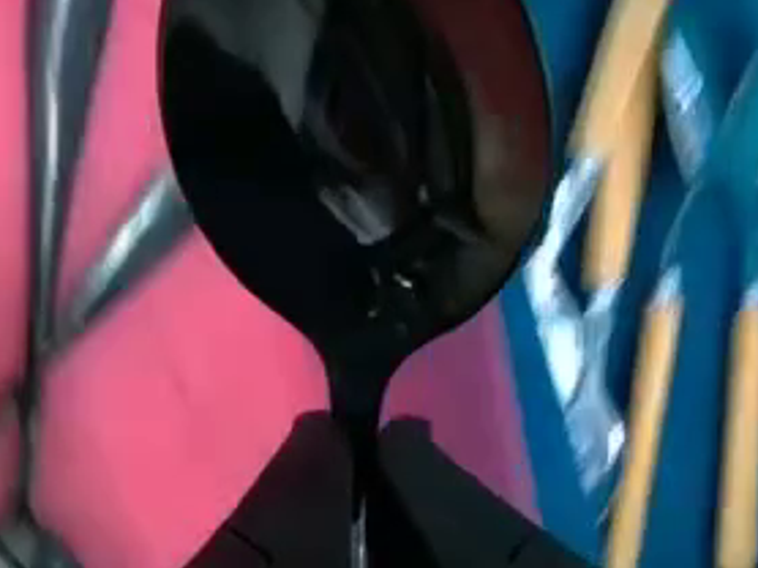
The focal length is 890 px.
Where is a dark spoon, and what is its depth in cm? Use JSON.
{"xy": [353, 72], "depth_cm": 8.9}
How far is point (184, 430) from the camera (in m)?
0.24
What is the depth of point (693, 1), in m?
0.28
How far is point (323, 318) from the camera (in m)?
0.10
